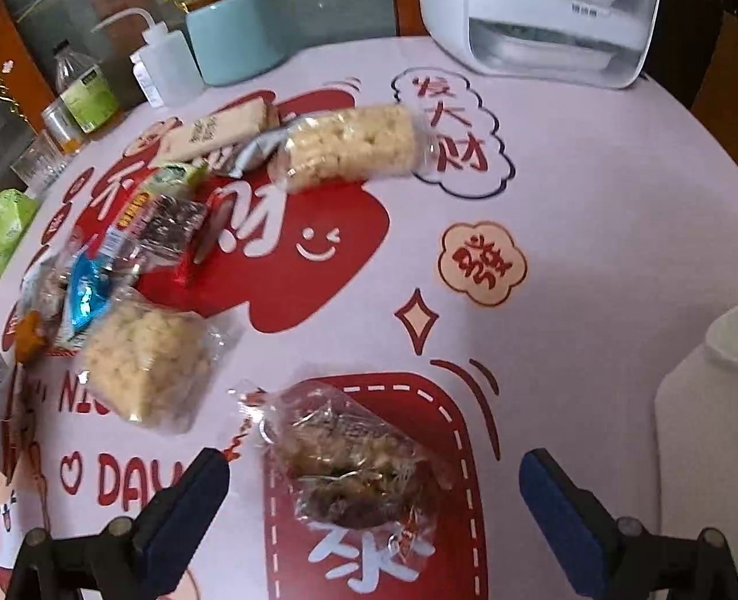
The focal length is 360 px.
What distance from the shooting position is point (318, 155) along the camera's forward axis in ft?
0.699

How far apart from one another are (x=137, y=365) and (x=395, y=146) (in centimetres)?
19.3

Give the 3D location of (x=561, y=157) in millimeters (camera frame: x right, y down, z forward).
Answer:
(146, -116, 229)

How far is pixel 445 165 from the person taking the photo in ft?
0.751

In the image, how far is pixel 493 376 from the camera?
0.152 metres

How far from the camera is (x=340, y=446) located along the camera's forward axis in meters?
0.115

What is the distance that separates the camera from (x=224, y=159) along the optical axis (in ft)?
0.881

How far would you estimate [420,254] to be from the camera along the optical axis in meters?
0.191

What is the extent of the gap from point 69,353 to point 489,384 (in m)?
0.269

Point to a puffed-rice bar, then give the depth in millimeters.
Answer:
(349,144), 213 millimeters

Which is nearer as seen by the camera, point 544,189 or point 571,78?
point 544,189

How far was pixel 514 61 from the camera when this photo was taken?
28.5 centimetres

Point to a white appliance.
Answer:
(545, 4)

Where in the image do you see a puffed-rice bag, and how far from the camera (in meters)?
(148, 365), 0.142 meters

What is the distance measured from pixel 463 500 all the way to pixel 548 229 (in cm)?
16.0

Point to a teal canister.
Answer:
[232, 30]

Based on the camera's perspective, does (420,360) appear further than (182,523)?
Yes

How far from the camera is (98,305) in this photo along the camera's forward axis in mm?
176

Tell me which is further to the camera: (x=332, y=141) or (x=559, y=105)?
(x=559, y=105)

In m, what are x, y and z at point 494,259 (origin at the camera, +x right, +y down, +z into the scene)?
(0.068, -0.024, 0.185)

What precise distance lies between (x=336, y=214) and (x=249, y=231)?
57 mm
